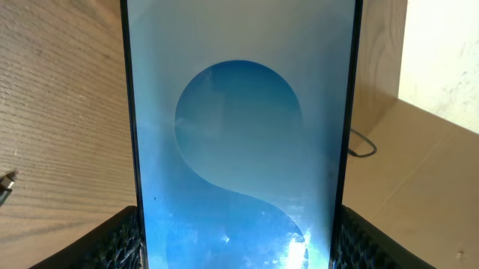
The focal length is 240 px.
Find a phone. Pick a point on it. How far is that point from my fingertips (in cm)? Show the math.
Where the fingertips would meet: pixel (239, 220), depth ≈ 9.5 cm
Phone: pixel (242, 64), depth ≈ 7.8 cm
Forward = object depth - fingertip depth = 7.8 - 9.5 = -1.7 cm
Right of the fingertips ≈ 0.1 cm
Down from the fingertips ≈ -5.6 cm
Total distance = √(forward² + right² + down²) = √((-1.7)² + 0.1² + (-5.6)²) = 5.9 cm
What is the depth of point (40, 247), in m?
0.233
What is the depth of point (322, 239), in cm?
9.2
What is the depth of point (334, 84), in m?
0.079
